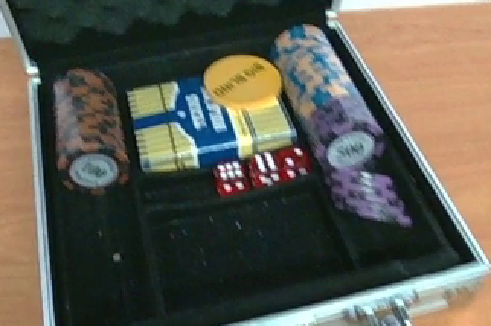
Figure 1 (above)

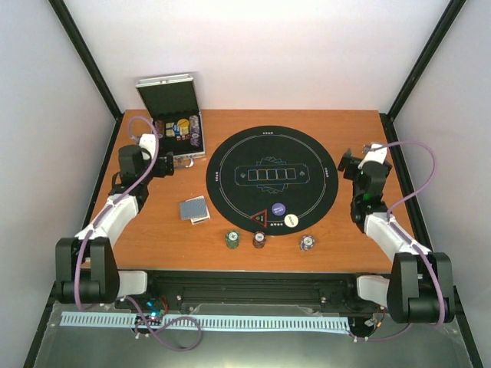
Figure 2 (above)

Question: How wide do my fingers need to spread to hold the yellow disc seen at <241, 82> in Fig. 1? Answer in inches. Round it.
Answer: 2 inches.

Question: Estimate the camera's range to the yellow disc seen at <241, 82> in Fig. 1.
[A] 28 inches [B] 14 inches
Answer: [B]

